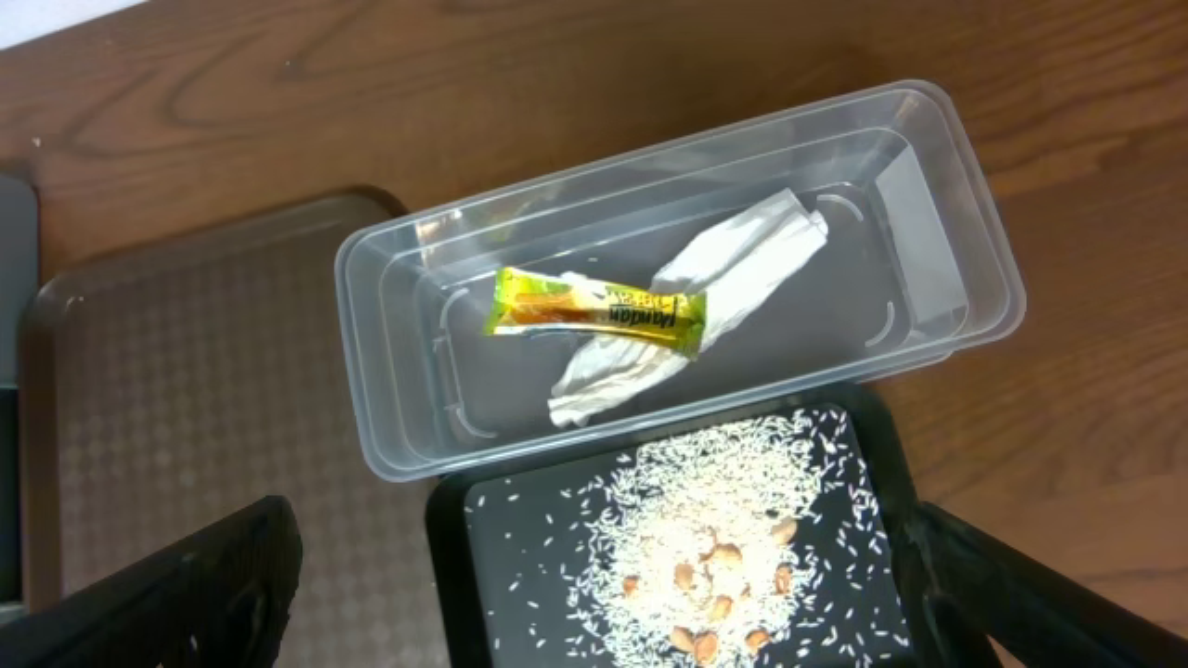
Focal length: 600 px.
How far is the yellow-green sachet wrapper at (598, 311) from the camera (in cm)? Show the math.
True size ≈ 12.9 cm
Opposite edges: (494, 300), (704, 324)
Size in pixels = sqrt((704 - 494)^2 + (324 - 300)^2) = 211 px
Depth = focal length * true size / size in pixels = 600 * 12.9 / 211 = 36.7 cm
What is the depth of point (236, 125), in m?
0.459
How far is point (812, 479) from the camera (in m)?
0.357
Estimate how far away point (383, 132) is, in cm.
44.0
